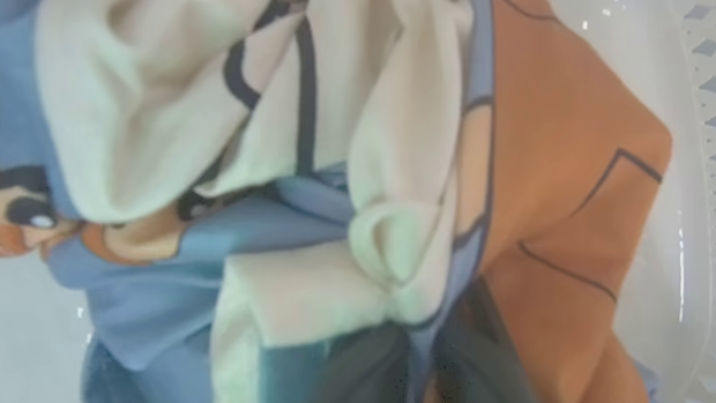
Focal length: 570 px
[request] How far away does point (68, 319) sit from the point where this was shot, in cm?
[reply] 16.9 cm
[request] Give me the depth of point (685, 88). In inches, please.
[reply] 5.8 in
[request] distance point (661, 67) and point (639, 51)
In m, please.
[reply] 0.008 m
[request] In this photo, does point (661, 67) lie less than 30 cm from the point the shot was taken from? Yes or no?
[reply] yes
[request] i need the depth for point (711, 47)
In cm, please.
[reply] 13.3 cm
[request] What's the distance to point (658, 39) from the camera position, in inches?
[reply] 5.7 in
